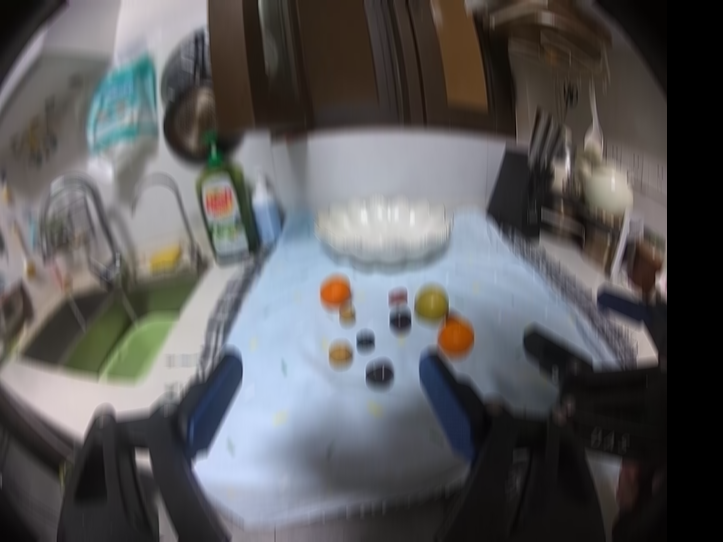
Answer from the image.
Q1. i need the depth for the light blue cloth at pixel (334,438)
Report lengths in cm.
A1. 20.0 cm

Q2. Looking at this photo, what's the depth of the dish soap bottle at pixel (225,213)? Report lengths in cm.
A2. 50.0 cm

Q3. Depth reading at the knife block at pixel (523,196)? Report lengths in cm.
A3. 44.5 cm

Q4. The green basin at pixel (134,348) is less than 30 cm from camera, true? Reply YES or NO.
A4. NO

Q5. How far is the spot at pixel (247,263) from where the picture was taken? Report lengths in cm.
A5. 53.4 cm

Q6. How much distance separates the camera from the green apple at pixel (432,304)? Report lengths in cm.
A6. 30.6 cm

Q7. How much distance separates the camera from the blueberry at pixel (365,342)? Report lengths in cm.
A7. 29.7 cm

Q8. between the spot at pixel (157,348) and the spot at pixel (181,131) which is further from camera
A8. the spot at pixel (157,348)

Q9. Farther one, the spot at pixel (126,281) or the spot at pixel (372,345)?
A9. the spot at pixel (126,281)

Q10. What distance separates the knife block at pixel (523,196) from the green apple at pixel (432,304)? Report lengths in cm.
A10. 41.8 cm

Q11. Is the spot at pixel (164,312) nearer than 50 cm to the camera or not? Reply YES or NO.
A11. NO

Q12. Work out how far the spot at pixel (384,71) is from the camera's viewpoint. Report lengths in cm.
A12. 55.0 cm

